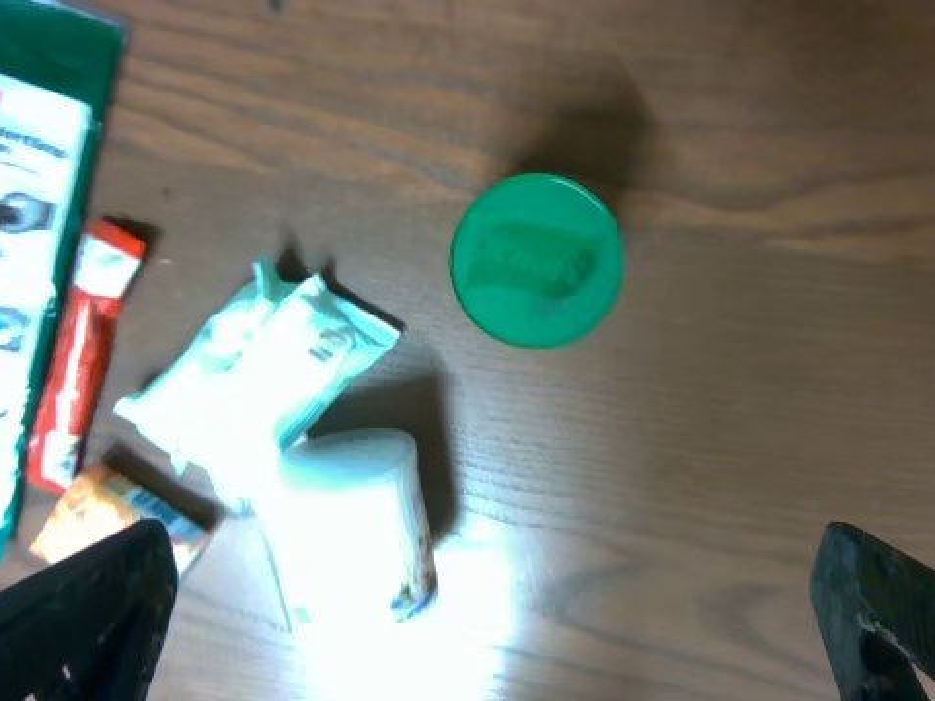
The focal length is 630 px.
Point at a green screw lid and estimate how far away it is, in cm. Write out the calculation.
Location: (538, 242)
Edges: (536, 174), (536, 347)
Size in the image = 347 - 174 = 173 px
True size ≈ 6.1 cm
Depth = focal length × true size / size in the image = 630 × 6.1 / 173 = 22.2 cm
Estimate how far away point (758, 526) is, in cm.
33.8
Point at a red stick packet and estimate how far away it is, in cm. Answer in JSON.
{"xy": [110, 252], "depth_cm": 31.6}
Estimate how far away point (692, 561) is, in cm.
34.3
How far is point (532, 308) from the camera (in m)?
0.226
